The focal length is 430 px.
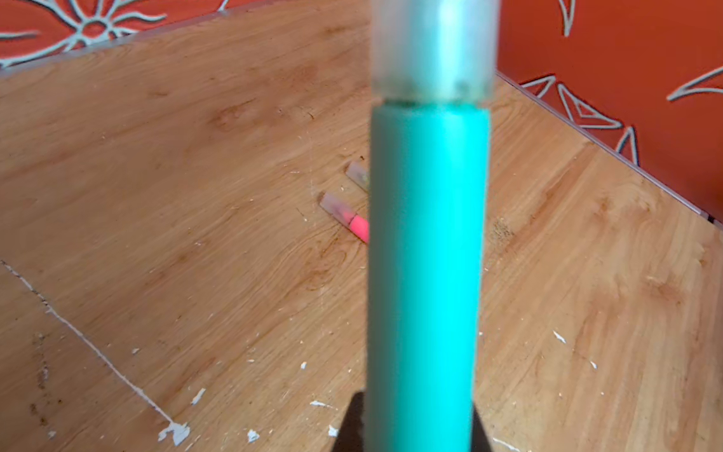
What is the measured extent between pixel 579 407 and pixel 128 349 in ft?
1.10

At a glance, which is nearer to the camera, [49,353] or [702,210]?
[49,353]

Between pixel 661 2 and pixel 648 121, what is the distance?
154mm

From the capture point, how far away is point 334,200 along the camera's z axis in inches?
15.90

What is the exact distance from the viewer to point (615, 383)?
14.16 inches

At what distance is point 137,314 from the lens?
0.33 m

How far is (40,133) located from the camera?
399mm

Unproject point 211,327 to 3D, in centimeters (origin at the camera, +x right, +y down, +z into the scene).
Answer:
(-10.6, 6.6, 33.2)

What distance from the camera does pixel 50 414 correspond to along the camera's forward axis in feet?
0.95

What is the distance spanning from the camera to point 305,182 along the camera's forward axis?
42.2cm

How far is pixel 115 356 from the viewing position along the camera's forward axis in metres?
0.31

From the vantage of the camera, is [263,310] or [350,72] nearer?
[263,310]

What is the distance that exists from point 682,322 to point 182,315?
17.80 inches

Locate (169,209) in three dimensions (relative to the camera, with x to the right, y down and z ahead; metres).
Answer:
(-0.160, -0.016, 0.379)

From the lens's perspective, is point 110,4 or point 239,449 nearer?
point 239,449

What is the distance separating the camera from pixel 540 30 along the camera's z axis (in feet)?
1.98

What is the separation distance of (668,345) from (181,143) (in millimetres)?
493
